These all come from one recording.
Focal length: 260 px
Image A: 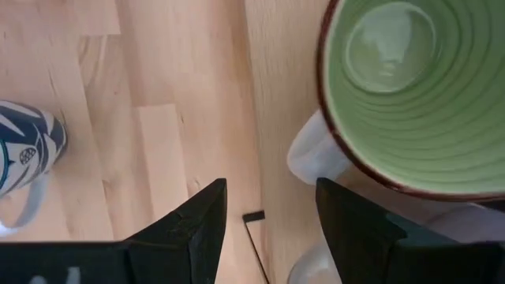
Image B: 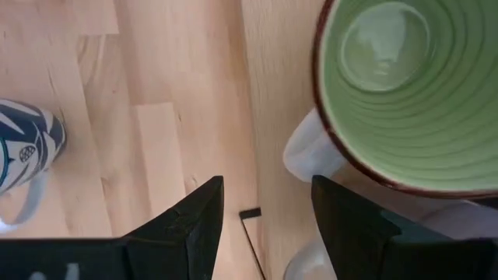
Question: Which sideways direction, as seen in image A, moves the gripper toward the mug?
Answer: Left.

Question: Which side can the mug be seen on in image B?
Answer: Left.

